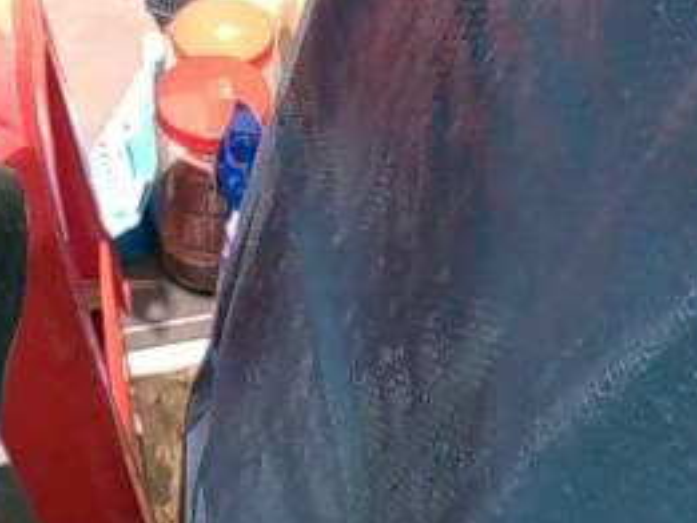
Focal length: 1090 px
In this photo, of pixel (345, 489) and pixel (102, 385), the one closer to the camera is pixel (345, 489).
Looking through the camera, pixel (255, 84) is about eight hundred eighty-three millimetres away.
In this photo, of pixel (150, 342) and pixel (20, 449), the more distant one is pixel (150, 342).
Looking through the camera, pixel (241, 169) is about eight hundred seventy-four millimetres away.
